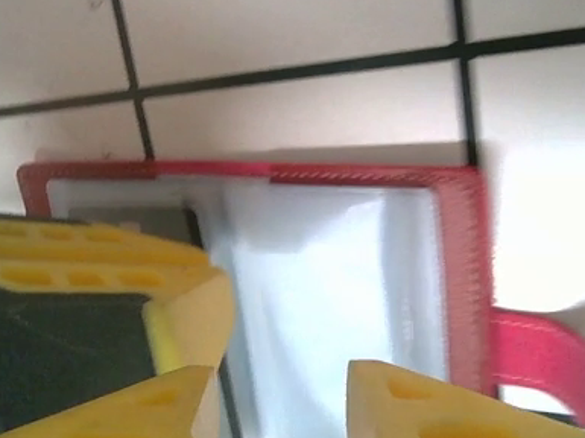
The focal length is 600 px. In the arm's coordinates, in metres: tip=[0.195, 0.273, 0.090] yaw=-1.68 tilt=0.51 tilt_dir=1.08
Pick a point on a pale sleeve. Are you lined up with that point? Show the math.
Pale sleeve: at (330, 291)
Spot straight below the gripper: (410, 232)
Offset right in the image ≈ -0.021 m
Offset up in the image ≈ -0.020 m
Image right, in the arm's axes = (cos(yaw), sin(yaw)) = (cos(-1.68), sin(-1.68)) = (-0.109, -0.994)
Image up, in the arm's axes = (-sin(yaw), cos(yaw)) = (0.994, -0.109)
Move = offset right · image right + offset up · image up = -0.021 · (-0.109, -0.994) + (-0.020) · (0.994, -0.109) = (-0.018, 0.023) m
New position = tip + move = (0.195, 0.273) + (-0.018, 0.023) = (0.177, 0.296) m
Length of the move = √((-0.018)² + 0.023²) = 0.029 m
Lined up (within 0.02 m)? 0.029 ≥ 0.02, so no
